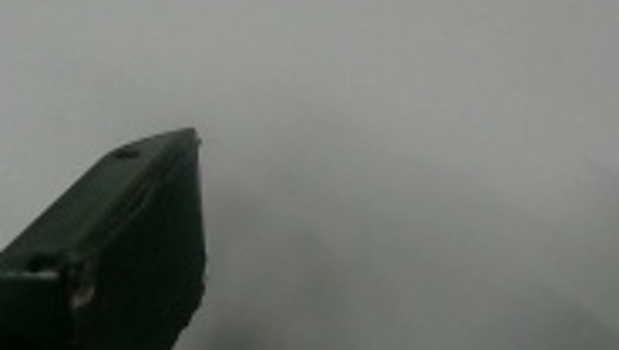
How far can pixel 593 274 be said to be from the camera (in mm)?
134

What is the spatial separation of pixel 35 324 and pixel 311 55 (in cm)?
10.2

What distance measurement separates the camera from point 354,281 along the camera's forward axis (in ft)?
0.44

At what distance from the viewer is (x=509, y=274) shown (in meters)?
0.13

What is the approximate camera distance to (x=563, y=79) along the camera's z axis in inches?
6.12

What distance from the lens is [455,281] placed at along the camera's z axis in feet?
0.44

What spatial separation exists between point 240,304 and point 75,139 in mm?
48

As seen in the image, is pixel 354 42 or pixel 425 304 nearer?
pixel 425 304

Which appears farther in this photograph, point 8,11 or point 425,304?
point 8,11

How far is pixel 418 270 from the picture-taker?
13.5 centimetres

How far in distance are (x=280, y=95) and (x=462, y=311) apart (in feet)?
0.19

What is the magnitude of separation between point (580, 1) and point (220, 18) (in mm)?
84

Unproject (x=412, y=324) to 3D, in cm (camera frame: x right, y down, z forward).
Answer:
(1.9, 2.7, 13.1)

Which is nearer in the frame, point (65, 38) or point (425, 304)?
point (425, 304)

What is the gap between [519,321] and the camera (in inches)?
5.12

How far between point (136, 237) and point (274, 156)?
6.9 centimetres

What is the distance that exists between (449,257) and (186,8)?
3.17 inches

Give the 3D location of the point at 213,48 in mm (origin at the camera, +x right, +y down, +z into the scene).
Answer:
(-20, -27, 160)

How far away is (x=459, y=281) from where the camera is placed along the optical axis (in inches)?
5.28

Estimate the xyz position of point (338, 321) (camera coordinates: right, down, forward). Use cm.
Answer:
(0.5, 2.6, 13.1)

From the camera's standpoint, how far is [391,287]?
13.4cm
